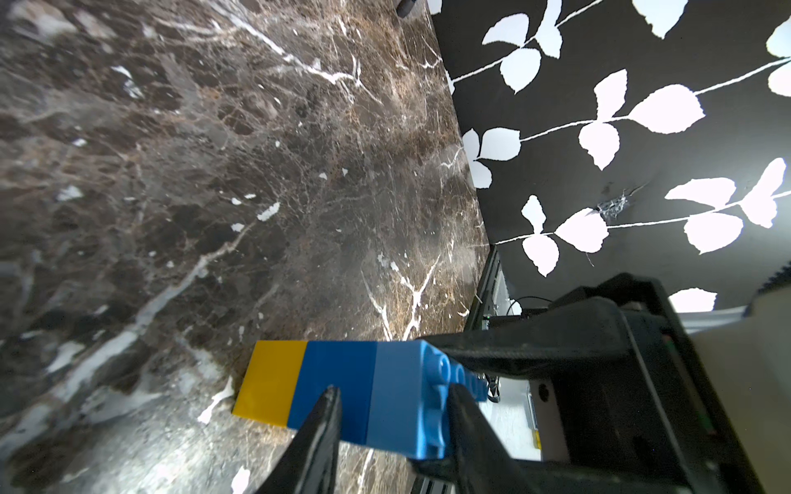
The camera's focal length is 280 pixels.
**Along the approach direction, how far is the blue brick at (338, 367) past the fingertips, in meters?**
About 0.013 m.

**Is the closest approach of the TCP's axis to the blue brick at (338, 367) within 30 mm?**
Yes.

